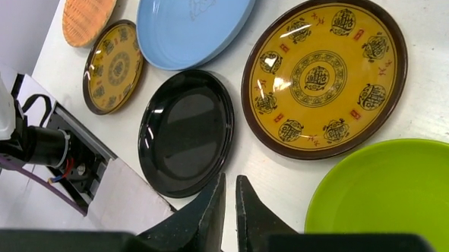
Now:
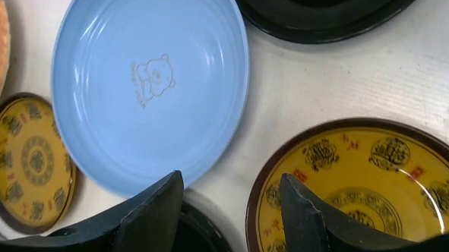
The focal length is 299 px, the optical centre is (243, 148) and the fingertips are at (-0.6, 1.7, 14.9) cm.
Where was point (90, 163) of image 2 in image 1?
[154, 58]
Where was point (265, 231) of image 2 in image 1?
[255, 87]
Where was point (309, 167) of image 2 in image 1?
[291, 41]
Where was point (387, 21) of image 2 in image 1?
out of view
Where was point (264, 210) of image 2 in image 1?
[256, 72]
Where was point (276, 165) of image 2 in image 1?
[267, 39]
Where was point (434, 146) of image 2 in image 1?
[369, 8]
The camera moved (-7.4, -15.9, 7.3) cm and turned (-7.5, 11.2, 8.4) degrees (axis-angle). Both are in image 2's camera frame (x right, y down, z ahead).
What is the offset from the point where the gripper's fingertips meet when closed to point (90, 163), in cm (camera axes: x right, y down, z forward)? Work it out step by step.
Same point in image 1: (154, 58)
Lens distortion: small
Without the rotation = (154, 58) rotated by (7.5, -11.2, -8.4) degrees = (61, 24)
Disparity in y = 24 - 163 = -139 px
Pixels from centre = 24 - 148 = -124 px
Depth = (focal length × move down - pixels from centre × move ahead) / disparity = (299 × (-15.9) - (-124) × 7.3) / (-139) = (-4754.1 - (-905.2)) / (-139) = -3848.9 / (-139) = 27.7 cm
Right of the camera ≈ -14.4 cm
Down from the camera ≈ 1.4 cm
Offset = (right, down, depth) - fingertips = (-14.4, 1.4, 27.7) - (-0.6, 1.7, 14.9) = (-13.8, -0.3, 12.8) cm
Between the fingers? no
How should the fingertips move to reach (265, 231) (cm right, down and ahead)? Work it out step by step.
Same point in image 1: (255, 87)
Lens distortion: small
Without the rotation = (255, 87) rotated by (7.5, -11.2, -8.4) degrees = (183, 47)
Disparity in y = 47 - 231 = -184 px
Pixels from centre = 47 - 148 = -101 px
Depth = (focal length × move down - pixels from centre × move ahead) / disparity = (299 × (-15.9) - (-101) × 7.3) / (-184) = (-4754.1 - (-737.3)) / (-184) = -4016.8 / (-184) = 21.8 cm
Right of the camera = (x - centre x) × depth / focal length = (265 - 243) × 21.8 / 299 = 1.6 cm
Down from the camera = (y - centre y) × depth / focal length = (231 - 148) × 21.8 / 299 = 6.1 cm
Offset = (right, down, depth) - fingertips = (1.6, 6.1, 21.8) - (-0.6, 1.7, 14.9) = (2.2, 4.4, 6.9) cm
Between the fingers? no
